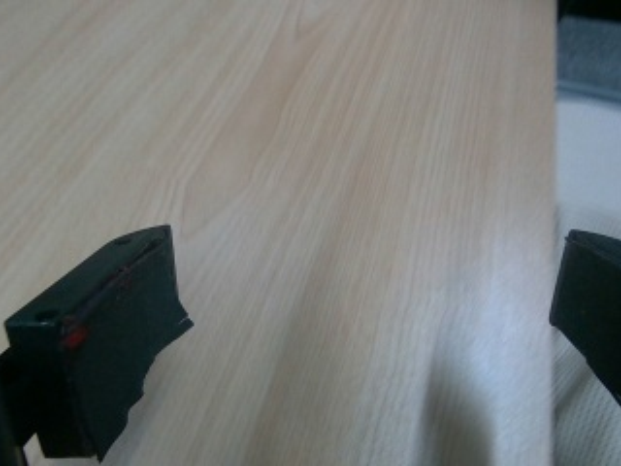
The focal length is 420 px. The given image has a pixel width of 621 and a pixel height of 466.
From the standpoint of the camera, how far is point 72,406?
6.3 cm

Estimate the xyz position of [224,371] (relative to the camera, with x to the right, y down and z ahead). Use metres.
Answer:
(-0.026, 0.041, 0.126)

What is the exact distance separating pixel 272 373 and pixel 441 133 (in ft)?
0.391

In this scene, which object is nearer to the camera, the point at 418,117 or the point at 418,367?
the point at 418,367

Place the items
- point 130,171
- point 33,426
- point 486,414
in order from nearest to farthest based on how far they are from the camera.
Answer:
point 33,426, point 486,414, point 130,171

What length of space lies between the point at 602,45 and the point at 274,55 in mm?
1365

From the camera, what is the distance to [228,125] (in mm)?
183

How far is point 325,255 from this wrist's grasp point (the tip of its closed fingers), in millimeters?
35

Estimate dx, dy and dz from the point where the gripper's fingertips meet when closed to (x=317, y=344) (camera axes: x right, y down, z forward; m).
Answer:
(-0.012, 0.027, 0.016)

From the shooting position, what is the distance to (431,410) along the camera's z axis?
11.8cm

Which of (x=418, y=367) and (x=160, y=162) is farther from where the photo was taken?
(x=160, y=162)

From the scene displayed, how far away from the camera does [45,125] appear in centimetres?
18.7

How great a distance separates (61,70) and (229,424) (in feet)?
0.615

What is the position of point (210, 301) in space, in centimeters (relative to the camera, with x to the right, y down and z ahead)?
(-3.2, 2.2, 13.8)

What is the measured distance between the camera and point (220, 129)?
7.15 inches

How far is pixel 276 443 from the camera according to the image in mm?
115

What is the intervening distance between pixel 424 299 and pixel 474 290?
0.018 metres

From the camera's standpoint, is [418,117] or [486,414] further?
[418,117]

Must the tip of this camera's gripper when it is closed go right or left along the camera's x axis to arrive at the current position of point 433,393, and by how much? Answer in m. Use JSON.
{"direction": "right", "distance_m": 0.022}

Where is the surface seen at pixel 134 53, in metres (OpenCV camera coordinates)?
(-0.088, -0.090, 0.213)

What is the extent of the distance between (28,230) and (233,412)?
103 mm

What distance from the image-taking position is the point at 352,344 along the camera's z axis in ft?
0.423

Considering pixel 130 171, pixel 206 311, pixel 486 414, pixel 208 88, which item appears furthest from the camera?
pixel 208 88

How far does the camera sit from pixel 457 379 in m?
0.122

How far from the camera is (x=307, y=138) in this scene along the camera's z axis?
6.98 inches

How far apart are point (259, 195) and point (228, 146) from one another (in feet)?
0.097

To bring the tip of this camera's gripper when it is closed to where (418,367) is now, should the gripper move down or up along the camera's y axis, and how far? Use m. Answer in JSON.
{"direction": "down", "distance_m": 0.033}
